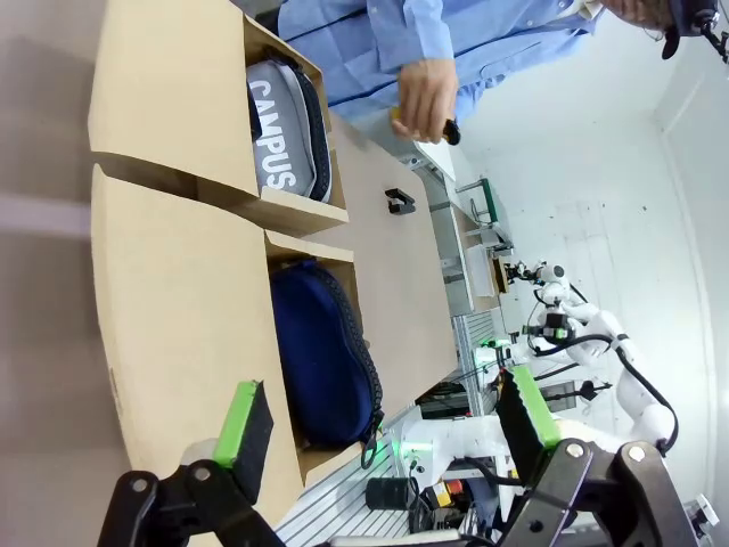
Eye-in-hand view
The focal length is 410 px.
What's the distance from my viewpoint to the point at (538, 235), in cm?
Depth: 331.4 centimetres.
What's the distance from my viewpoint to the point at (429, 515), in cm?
Depth: 102.5 centimetres.
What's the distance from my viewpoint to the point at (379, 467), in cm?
Depth: 91.4 centimetres.
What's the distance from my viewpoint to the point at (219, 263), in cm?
Depth: 29.5 centimetres.
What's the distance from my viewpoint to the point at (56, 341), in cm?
Depth: 24.7 centimetres.
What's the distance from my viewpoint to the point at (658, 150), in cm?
Depth: 287.1 centimetres.
